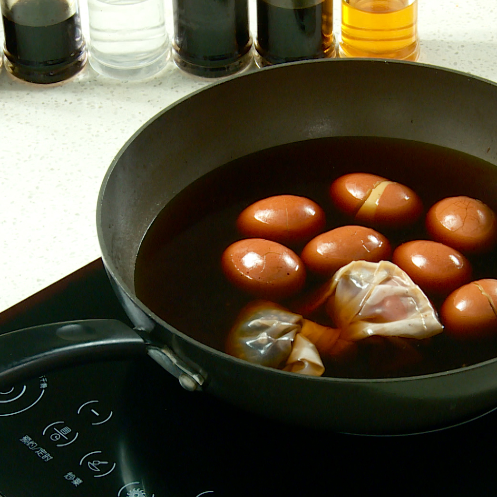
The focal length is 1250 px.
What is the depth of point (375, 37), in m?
0.920
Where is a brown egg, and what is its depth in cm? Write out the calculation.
Location: (376, 200)
Edge pixels: (330, 188), (422, 212)
Size in the image = √((422 - 330)² + (212 - 188)²) = 95 px
Physical size ≈ 5.9 cm
Distance from the camera = focal length · physical size / size in the image = 1250 · 5.9 / 95 = 77.6 cm
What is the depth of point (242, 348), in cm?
68.2
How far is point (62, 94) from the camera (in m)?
0.905
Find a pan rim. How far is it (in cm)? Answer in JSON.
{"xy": [360, 381], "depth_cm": 58.5}
